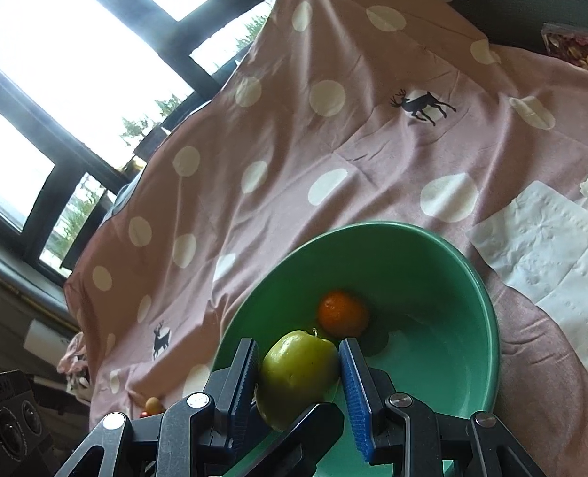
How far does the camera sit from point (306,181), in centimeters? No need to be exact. 44 cm.
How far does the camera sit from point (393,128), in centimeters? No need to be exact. 39 cm.
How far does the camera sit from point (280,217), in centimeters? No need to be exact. 43 cm.
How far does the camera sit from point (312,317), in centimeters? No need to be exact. 25 cm.
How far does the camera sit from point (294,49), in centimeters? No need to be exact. 48 cm.
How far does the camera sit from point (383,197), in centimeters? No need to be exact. 31 cm.
